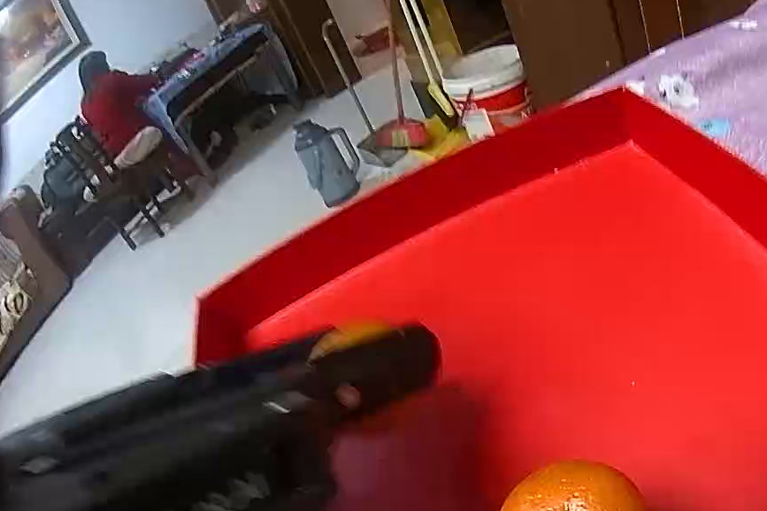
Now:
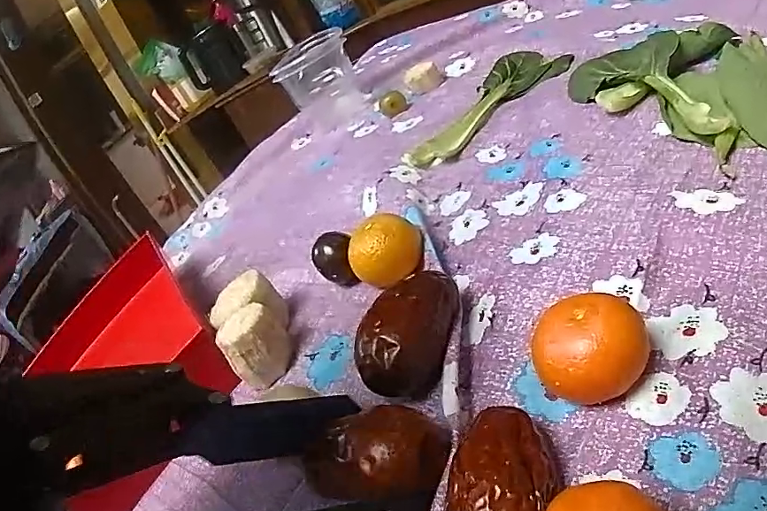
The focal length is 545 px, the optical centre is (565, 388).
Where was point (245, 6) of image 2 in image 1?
out of view
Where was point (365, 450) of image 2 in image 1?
moved
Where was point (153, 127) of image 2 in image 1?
out of view
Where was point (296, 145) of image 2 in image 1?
out of view
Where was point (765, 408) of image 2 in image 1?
out of view
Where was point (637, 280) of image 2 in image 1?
out of view
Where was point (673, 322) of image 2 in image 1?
out of view
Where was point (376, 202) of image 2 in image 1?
out of view
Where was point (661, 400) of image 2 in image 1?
out of view
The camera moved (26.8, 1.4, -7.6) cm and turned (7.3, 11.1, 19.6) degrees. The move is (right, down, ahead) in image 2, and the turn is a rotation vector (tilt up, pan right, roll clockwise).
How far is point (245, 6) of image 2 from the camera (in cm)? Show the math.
In image 1: out of view, so can't triangulate
Depth ≈ 124.1 cm
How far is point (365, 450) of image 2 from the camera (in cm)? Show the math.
In image 1: it moved, so can't triangulate
Depth ≈ 14.2 cm
